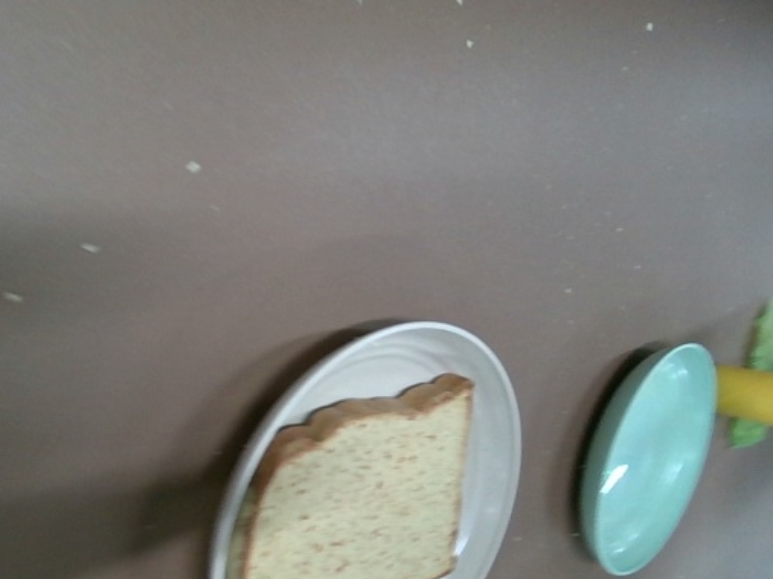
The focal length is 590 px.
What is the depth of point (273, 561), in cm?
25.2
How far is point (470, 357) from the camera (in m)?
0.309
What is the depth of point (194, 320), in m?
0.229
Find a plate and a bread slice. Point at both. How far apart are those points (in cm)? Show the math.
Plate: at (651, 442), depth ~ 52.0 cm
Bread slice: at (349, 517), depth ~ 27.7 cm
Offset in the image plane ~ 28.6 cm
Depth offset = 52.0 - 27.7 = 24.3 cm
Distance = sqrt(offset in the image plane**2 + depth offset**2) = sqrt(28.6**2 + 24.3**2) = 37.5 cm
